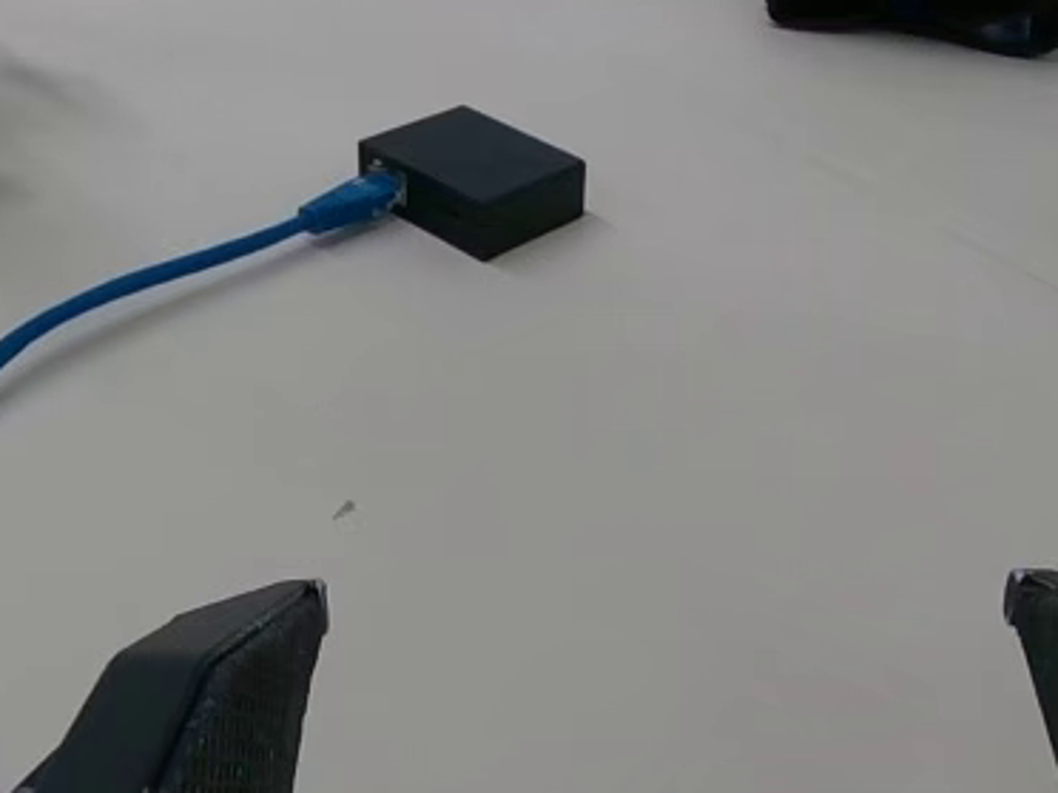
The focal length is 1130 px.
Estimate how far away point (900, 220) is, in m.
0.358
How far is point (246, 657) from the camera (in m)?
0.081
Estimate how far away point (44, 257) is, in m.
0.301
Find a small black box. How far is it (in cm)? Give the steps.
Position in the image: (487, 186)
Edges: (373, 136), (562, 223)
Size in the image = √((562 - 373)² + (223 - 136)²) = 208 px
Actual size ≈ 6.2 cm
Distance = focal length × actual size / size in the image = 1130 × 6.2 / 208 = 33.7 cm
